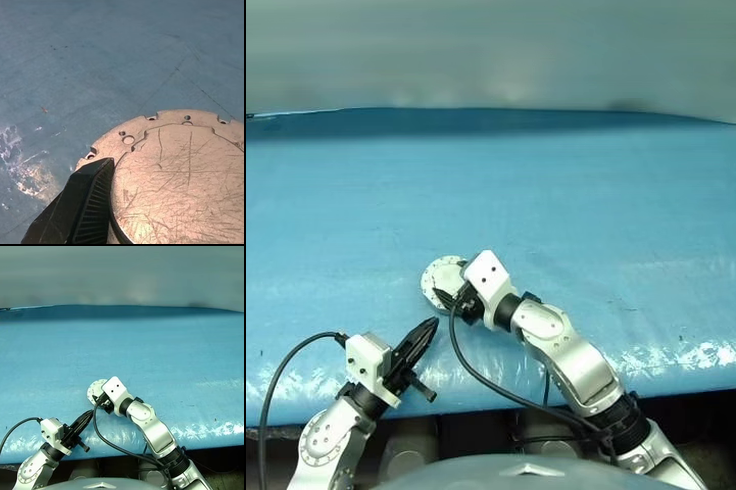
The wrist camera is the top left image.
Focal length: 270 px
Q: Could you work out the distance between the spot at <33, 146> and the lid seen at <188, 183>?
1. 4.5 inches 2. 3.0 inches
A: 1
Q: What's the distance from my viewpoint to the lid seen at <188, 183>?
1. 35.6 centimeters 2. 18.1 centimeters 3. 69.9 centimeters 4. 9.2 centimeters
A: 4
